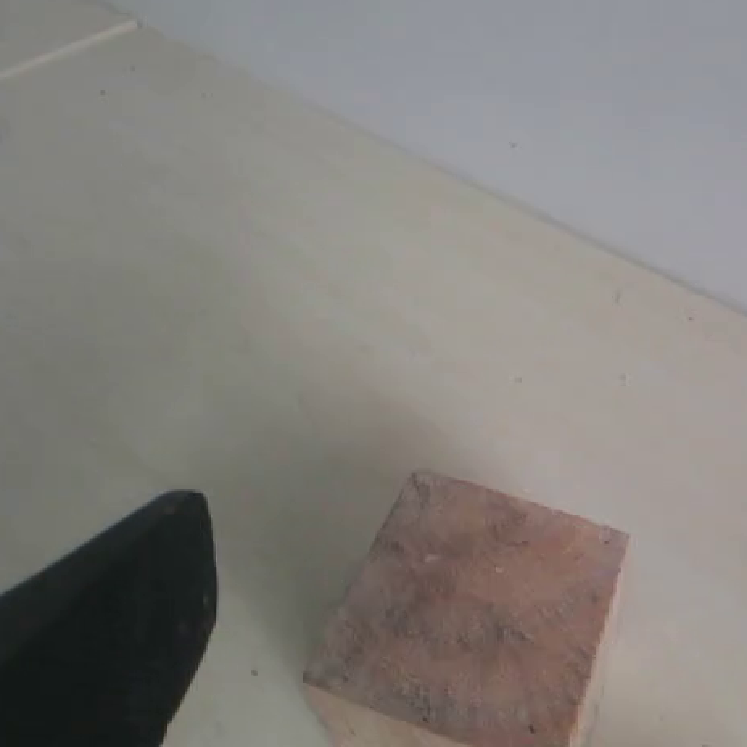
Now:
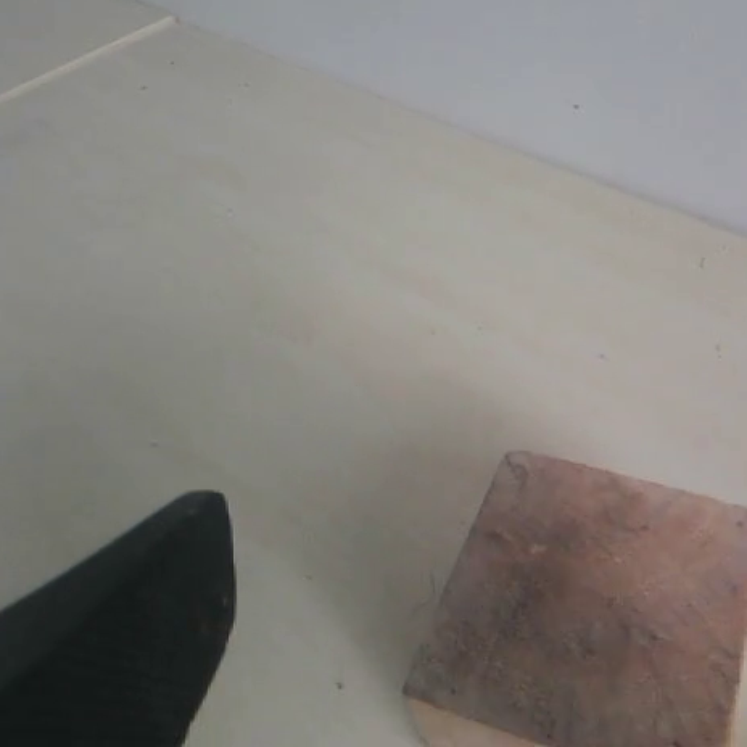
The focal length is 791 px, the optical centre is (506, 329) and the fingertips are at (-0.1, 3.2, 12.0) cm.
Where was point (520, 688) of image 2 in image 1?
[404, 678]
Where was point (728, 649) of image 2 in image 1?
[584, 650]
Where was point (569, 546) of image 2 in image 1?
[458, 557]
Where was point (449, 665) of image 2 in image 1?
[345, 657]
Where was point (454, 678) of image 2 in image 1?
[348, 668]
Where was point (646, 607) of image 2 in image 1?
[519, 612]
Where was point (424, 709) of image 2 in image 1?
[320, 694]
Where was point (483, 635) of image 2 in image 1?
[377, 631]
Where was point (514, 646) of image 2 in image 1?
[403, 642]
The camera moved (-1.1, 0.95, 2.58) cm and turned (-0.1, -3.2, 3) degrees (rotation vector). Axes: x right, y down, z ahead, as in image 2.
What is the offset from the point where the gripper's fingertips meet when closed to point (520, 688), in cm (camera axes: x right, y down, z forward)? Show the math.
Match in image 1: (404, 678)
Lens distortion: small
With the camera's turn undone = (404, 678) rotated by (0.1, 3.2, -3) degrees = (467, 678)
Disparity in x = 467 - 520 = -53 px
Pixels from centre = 467 - 506 = -39 px
Depth = (focal length * move right - pixels from centre * move ahead) / disparity = (791 * (-1.1) - (-39) * 2.58) / (-53) = (-870.1 - (-100.62)) / (-53) = -769.48 / (-53) = 14.5 cm
Right of the camera = (x - centre x) * depth / focal length = (520 - 506) * 14.5 / 791 = 0.3 cm
Down from the camera = (y - centre y) * depth / focal length = (688 - 329) * 14.5 / 791 = 6.6 cm
From the fingertips = (right, down, depth) - fingertips = (0.3, 6.6, 14.5) - (-0.1, 3.2, 12.0) = (0.4, 3.4, 2.5) cm
If I closed now, would that point be between the fingertips? no
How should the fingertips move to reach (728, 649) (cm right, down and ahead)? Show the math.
Match in image 1: (584, 650)
Lens distortion: small
With the camera's turn undone = (584, 650) rotated by (0.1, 3.2, -3) degrees = (646, 645)
Disparity in x = 646 - 728 = -82 px
Pixels from centre = 646 - 506 = 140 px
Depth = (focal length * move right - pixels from centre * move ahead) / disparity = (791 * (-1.1) - 140 * 2.58) / (-82) = (-870.1 - 361.2) / (-82) = -1231.3 / (-82) = 15.0 cm
Right of the camera = (x - centre x) * depth / focal length = (728 - 506) * 15.0 / 791 = 4.2 cm
Down from the camera = (y - centre y) * depth / focal length = (649 - 329) * 15.0 / 791 = 6.1 cm
From the fingertips = (right, down, depth) - fingertips = (4.2, 6.1, 15.0) - (-0.1, 3.2, 12.0) = (4.3, 2.9, 3.0) cm
If I closed now, would that point be between the fingertips? no
